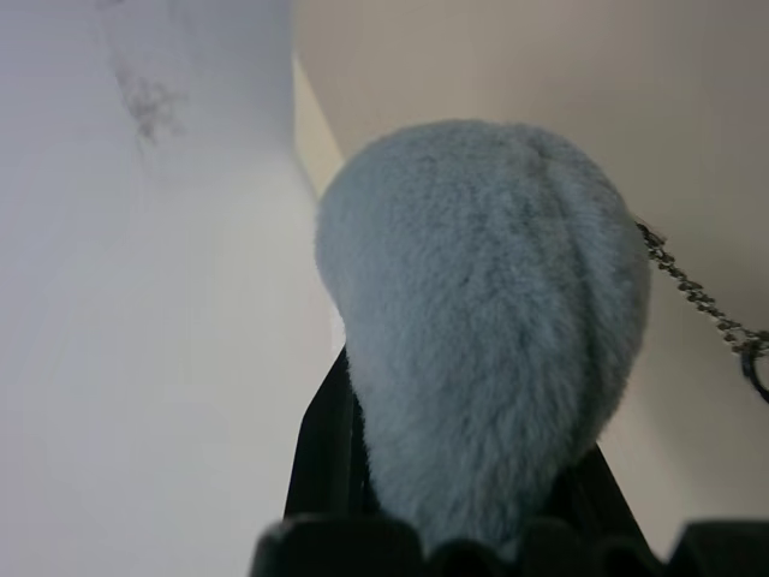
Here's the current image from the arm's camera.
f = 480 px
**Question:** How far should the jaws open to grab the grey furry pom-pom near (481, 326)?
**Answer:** about 4.3 cm

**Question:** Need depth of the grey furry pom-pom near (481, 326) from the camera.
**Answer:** about 5.7 cm

